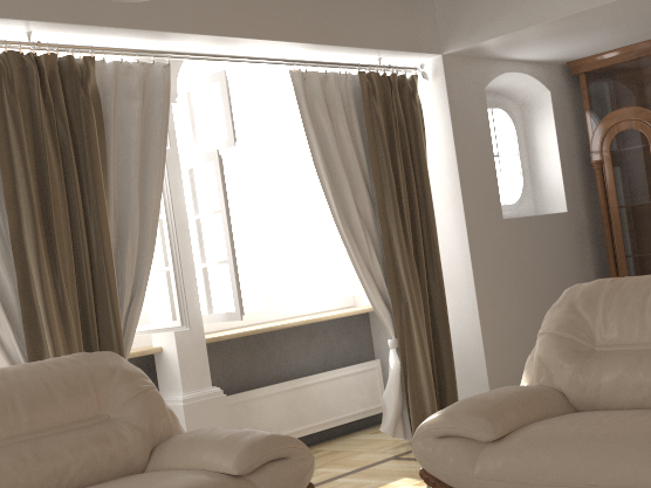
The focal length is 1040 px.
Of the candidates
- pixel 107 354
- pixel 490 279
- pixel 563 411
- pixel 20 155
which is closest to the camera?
pixel 563 411

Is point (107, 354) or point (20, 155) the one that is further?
point (20, 155)

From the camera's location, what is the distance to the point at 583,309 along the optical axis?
3828 mm

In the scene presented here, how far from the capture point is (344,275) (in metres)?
7.04

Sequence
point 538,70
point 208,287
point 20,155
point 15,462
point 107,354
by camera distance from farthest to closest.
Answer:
1. point 538,70
2. point 208,287
3. point 20,155
4. point 107,354
5. point 15,462

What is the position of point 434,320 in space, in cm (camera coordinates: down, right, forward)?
(46, 66, 630)

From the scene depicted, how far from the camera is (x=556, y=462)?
10.5ft

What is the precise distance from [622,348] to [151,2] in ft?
8.77

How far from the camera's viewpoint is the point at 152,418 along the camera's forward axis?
12.4 feet

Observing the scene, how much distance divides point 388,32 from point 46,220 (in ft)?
8.41

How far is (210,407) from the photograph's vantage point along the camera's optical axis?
5453 mm

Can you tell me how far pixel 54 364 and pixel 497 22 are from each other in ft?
11.8

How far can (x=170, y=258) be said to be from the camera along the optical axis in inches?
206

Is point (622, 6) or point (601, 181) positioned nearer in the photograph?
point (622, 6)

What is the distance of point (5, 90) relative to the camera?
4.37 metres

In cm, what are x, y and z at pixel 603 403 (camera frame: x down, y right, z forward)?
(56, 98, 365)

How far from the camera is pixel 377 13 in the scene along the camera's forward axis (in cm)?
607

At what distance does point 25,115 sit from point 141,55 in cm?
77

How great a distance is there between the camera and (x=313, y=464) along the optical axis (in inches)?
141

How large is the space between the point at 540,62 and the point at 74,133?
3811mm

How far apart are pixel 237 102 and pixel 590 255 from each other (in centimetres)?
281

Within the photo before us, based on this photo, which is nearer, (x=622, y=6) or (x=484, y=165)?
(x=622, y=6)

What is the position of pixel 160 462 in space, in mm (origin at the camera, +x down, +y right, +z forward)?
(783, -589, 3683)
